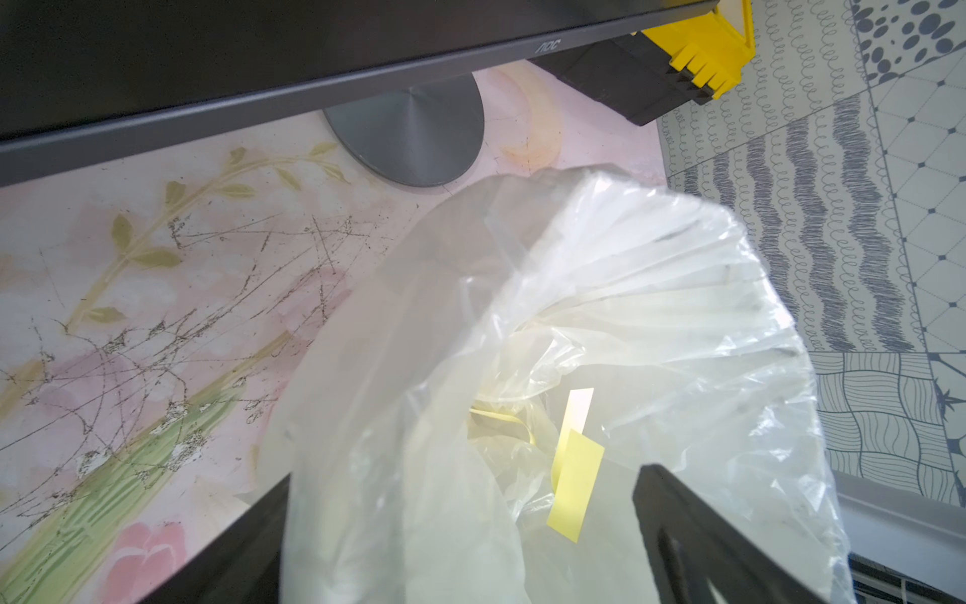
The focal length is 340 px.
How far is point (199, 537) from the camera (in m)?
0.261
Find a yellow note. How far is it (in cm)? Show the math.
Location: (581, 456)
Opposite edges: (557, 530), (585, 437)
Apparent span = sqrt((585 - 557)^2 + (530 - 437)^2) = 97 px
Actual span ≈ 5.8 cm
Depth = focal length * actual span / apparent span = 340 * 5.8 / 97 = 20.3 cm
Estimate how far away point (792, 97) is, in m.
0.561
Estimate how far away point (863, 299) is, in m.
0.507
